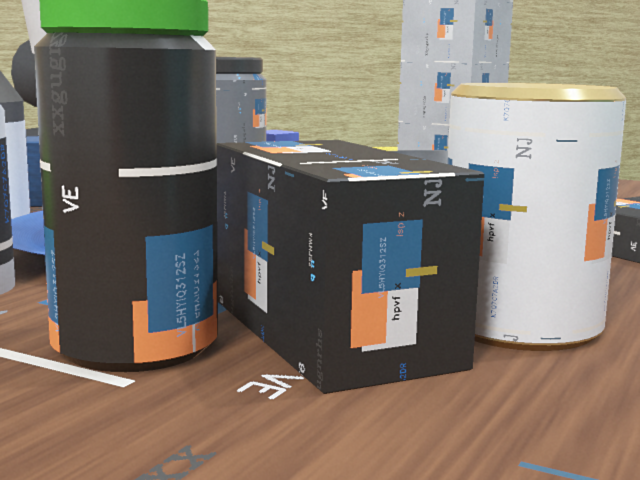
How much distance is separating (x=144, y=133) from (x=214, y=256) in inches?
2.45

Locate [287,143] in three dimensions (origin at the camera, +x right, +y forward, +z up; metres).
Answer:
(-0.016, 0.406, 0.046)

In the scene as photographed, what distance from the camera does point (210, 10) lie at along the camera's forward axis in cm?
292.8

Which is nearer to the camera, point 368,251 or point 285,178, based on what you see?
point 368,251

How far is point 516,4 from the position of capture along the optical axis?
342.1 cm

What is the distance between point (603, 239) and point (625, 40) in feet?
11.957

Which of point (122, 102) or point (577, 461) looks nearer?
point (577, 461)

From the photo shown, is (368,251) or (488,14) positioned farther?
(488,14)

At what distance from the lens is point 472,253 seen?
1.062ft

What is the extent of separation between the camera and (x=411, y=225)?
310 millimetres

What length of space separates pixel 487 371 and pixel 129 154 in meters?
0.162

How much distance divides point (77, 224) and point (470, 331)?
0.510 feet

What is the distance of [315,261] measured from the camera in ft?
1.004

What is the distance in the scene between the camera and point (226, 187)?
39.3 cm

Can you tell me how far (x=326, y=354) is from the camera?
0.306 metres

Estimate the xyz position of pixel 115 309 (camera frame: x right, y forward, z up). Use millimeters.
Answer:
(-76, 316, -26)

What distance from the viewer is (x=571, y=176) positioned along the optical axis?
34.0cm

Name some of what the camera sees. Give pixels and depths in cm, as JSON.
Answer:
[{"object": "jar", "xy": [128, 180], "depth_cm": 30.6}, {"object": "can", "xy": [541, 207], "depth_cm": 34.2}]
